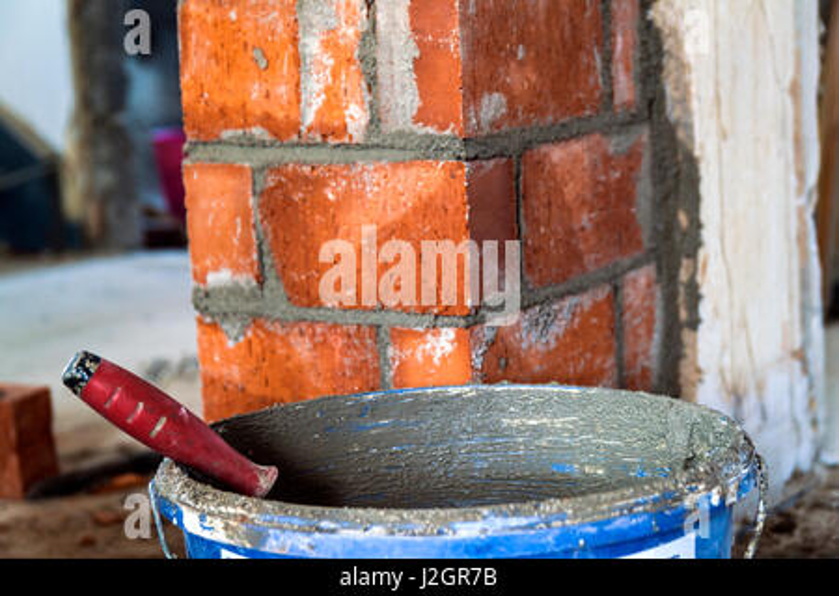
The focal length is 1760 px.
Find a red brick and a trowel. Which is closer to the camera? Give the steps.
Red brick: pixel (385, 209), depth ~ 102.7 cm
Trowel: pixel (163, 423), depth ~ 81.7 cm
Depths: 81.7 < 102.7
Closer: trowel
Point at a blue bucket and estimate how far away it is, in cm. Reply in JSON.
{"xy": [474, 475], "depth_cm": 95.2}
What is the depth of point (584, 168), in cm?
113.0
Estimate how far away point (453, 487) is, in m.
0.957
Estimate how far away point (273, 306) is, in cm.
108.1
